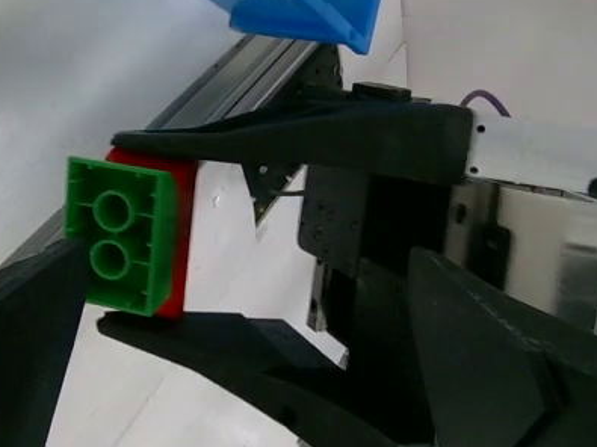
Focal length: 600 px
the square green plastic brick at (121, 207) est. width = 3.4 cm.
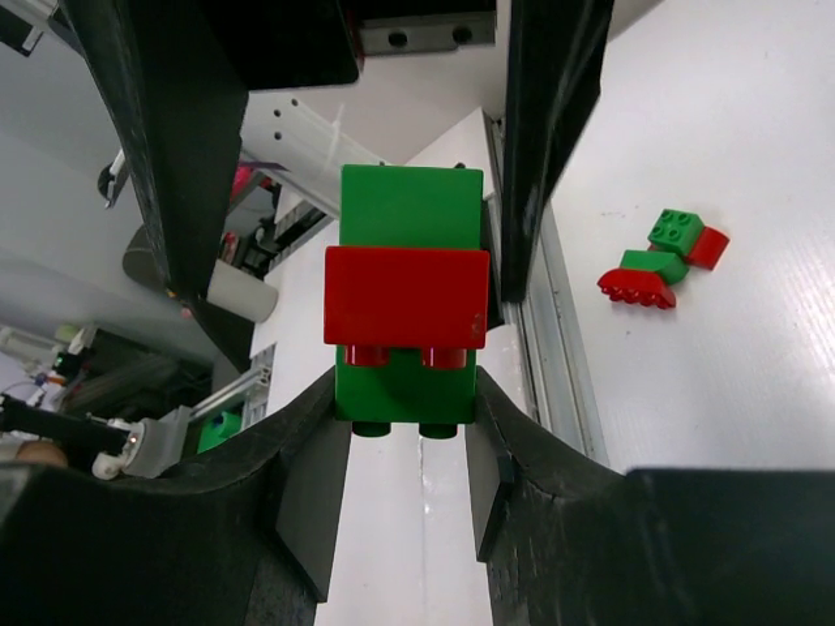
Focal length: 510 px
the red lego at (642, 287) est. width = 2.9 cm.
